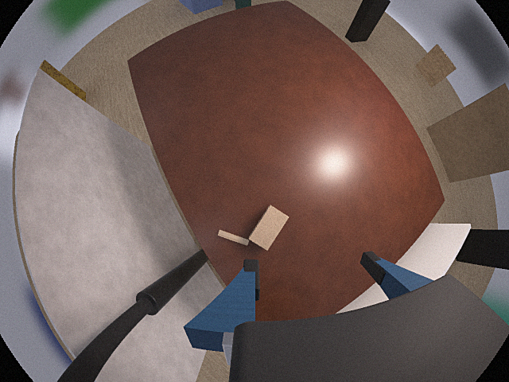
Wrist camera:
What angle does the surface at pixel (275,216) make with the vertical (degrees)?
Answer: 90°
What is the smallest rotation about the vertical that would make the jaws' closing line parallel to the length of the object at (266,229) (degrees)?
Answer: 58°
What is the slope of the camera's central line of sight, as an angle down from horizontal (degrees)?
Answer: 84°
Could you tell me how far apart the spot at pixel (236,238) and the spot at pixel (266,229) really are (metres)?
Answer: 0.090 metres
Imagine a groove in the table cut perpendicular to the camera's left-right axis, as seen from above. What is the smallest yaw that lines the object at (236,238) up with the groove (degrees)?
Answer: 74°
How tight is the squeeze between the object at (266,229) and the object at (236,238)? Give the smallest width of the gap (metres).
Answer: 0.007 metres
